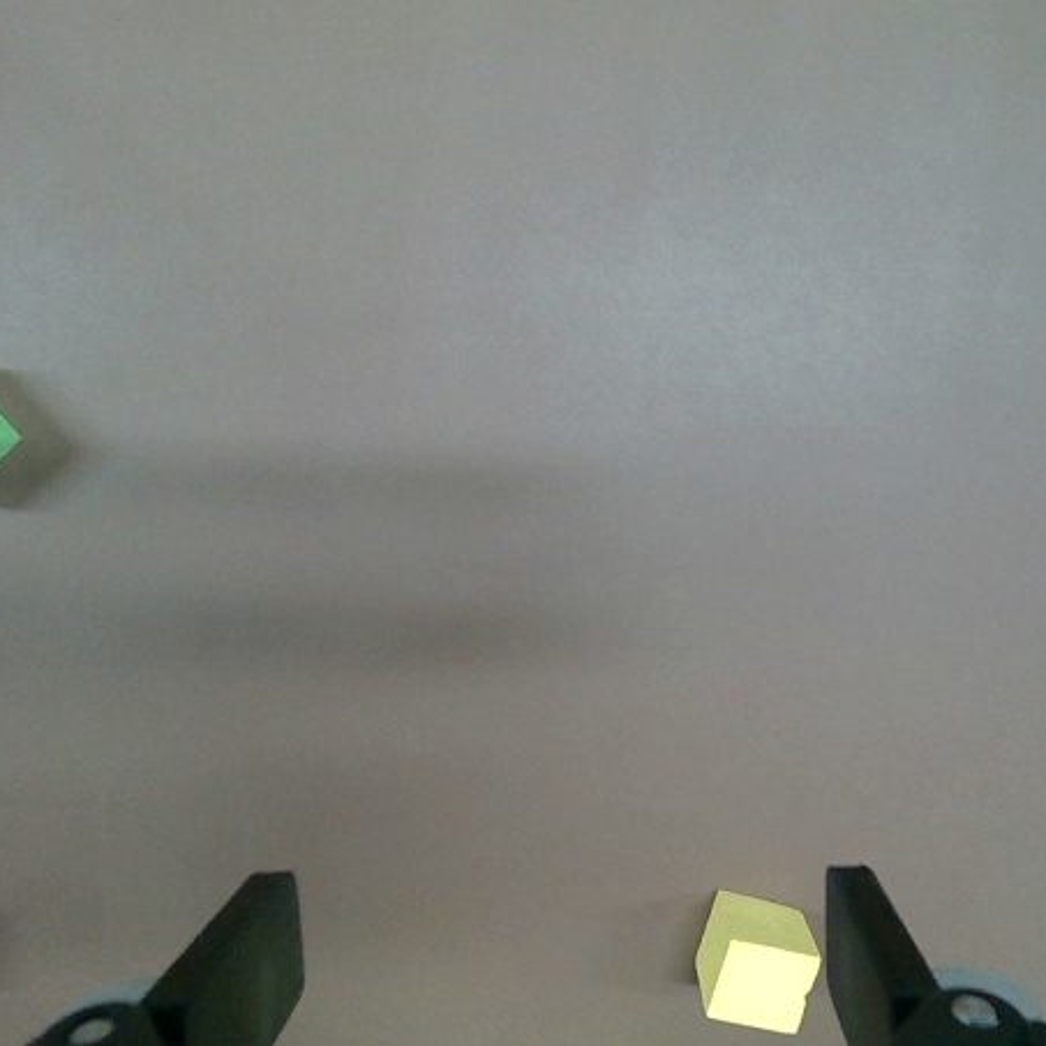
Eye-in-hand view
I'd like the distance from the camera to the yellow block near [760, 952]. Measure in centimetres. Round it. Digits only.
57
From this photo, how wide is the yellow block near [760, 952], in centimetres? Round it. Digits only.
8
